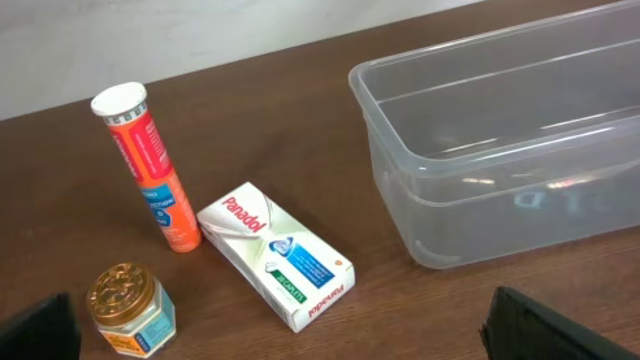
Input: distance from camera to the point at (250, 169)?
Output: Around 396 mm.
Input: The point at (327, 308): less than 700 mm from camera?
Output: Yes.
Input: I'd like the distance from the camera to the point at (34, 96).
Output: Around 576 mm.
